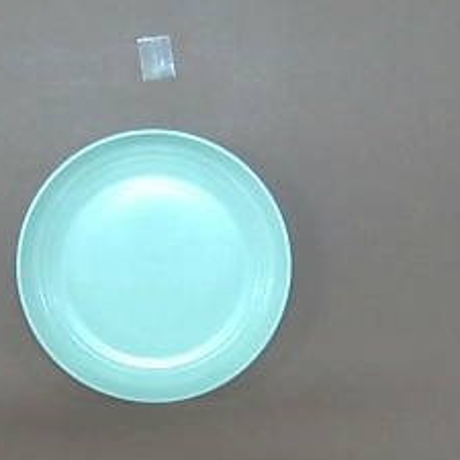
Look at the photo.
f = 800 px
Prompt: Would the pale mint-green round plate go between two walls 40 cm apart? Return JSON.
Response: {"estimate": true}

